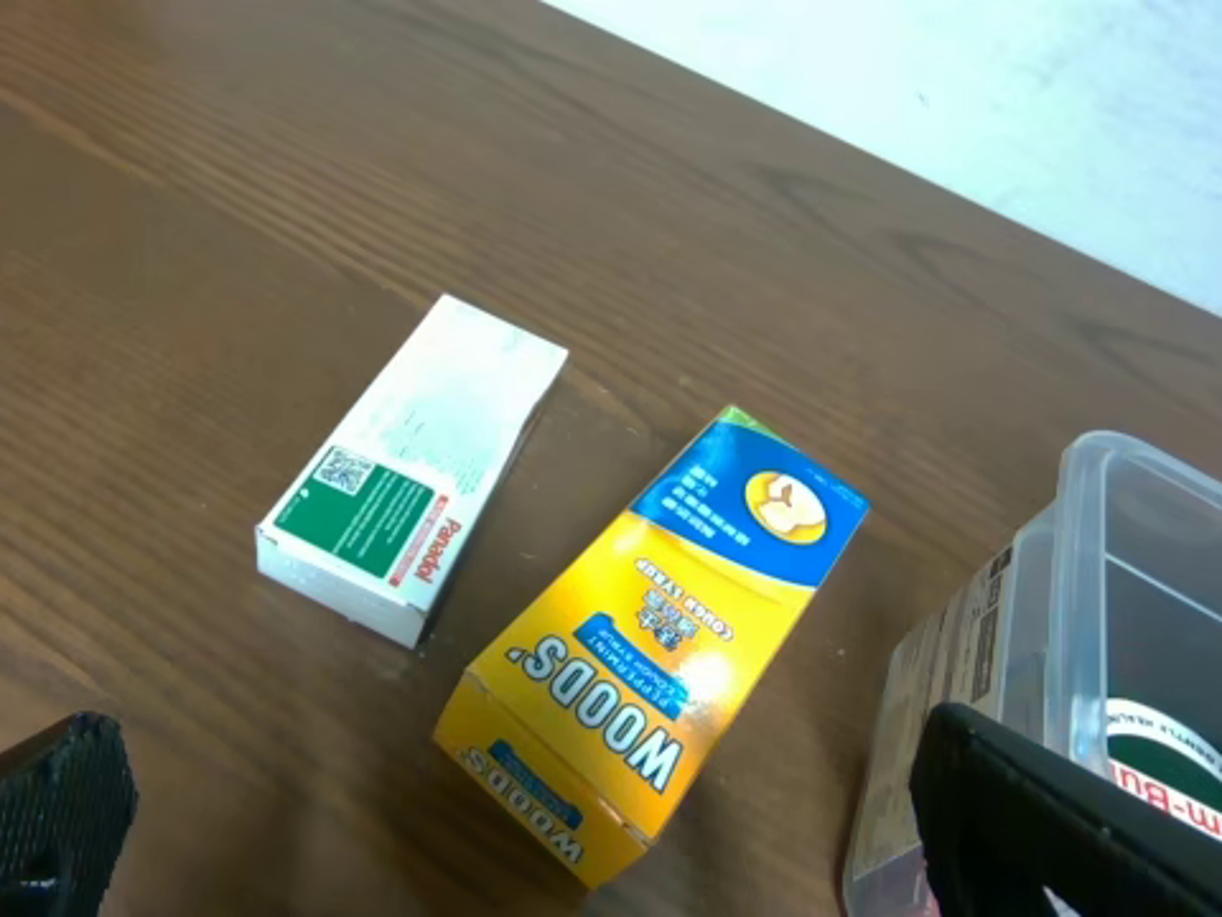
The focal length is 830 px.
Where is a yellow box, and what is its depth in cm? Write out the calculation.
Pixel: (602, 696)
Endpoints: (581, 555), (740, 705)
Apparent size = sqrt((740 - 581)^2 + (705 - 555)^2) = 219 px
Real size: about 5.5 cm
Depth = focal length * real size / apparent size = 830 * 5.5 / 219 = 20.8 cm
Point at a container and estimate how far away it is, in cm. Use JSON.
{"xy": [1098, 622], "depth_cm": 17.4}
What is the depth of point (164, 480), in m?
0.252
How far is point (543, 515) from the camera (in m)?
0.282
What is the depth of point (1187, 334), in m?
0.495
